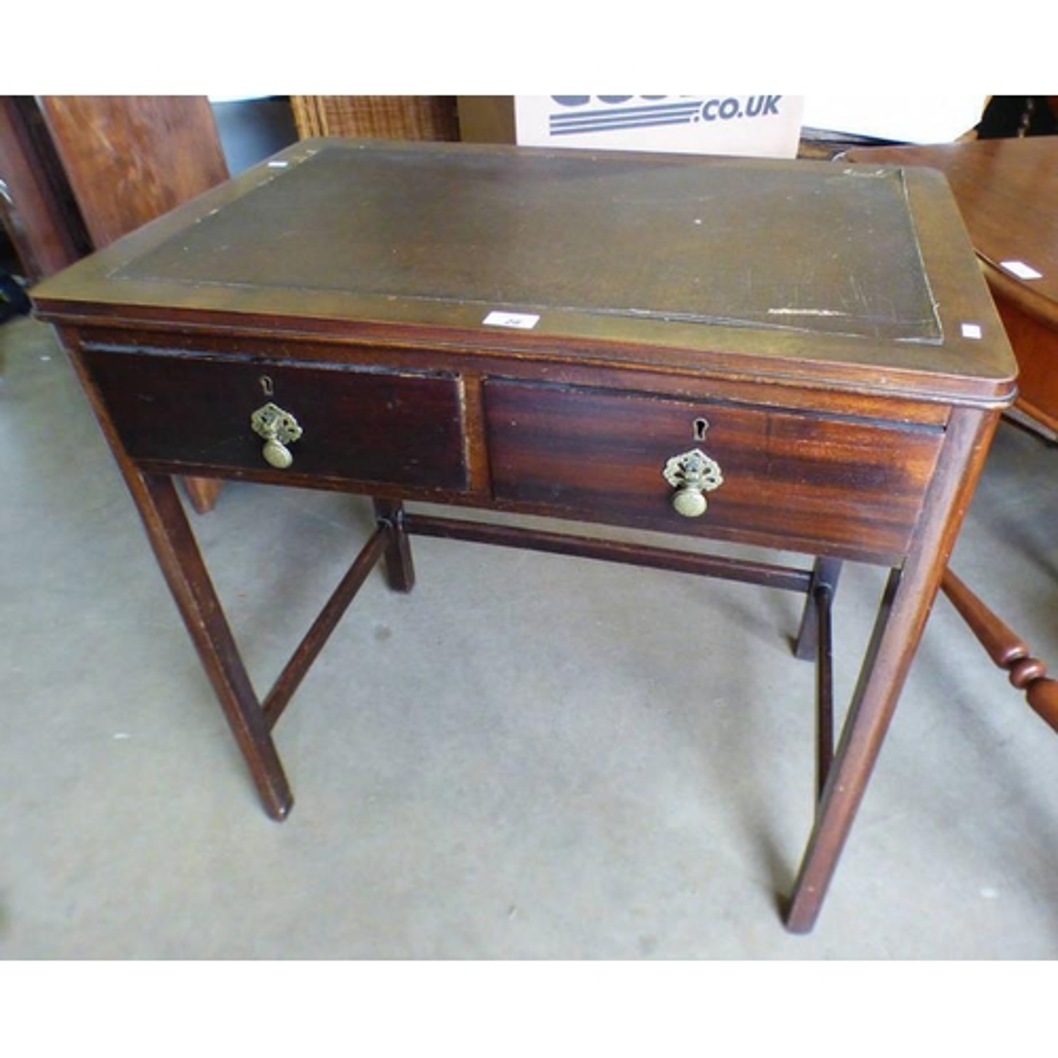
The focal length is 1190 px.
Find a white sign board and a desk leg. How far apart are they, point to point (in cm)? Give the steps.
White sign board: at (663, 123), depth ≈ 185.4 cm
Desk leg: at (891, 659), depth ≈ 99.5 cm
Gap in the image plane ≈ 74.4 cm
Depth gap = 185.4 − 99.5 = 85.9 cm
Distance = √(gap in the image plane² + depth gap²) = √(74.4² + 85.9²) = 113.6 cm
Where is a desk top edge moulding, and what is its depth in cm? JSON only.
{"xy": [566, 386], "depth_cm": 93.2}
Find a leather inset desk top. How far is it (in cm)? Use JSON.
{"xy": [568, 261], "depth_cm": 102.5}
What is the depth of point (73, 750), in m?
1.508
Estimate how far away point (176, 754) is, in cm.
149.5
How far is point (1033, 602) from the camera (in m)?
1.677
